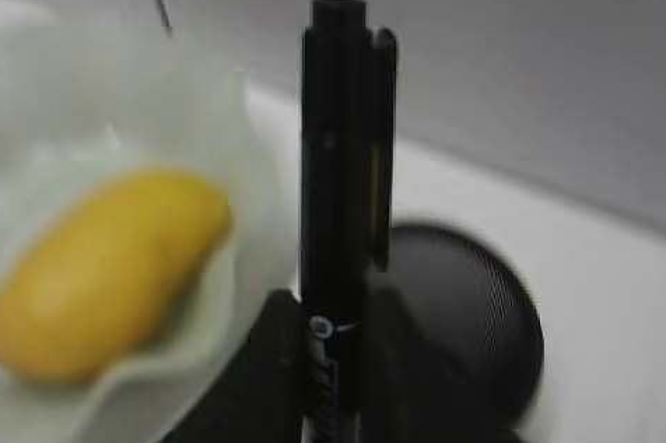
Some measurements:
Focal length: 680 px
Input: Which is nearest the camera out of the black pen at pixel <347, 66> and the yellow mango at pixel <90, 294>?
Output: The black pen
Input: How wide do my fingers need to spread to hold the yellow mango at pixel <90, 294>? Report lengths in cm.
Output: Approx. 7 cm
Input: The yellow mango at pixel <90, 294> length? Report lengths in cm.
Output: Approx. 13 cm
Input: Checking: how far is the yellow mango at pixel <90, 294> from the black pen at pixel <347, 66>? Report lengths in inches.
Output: Approx. 10 in
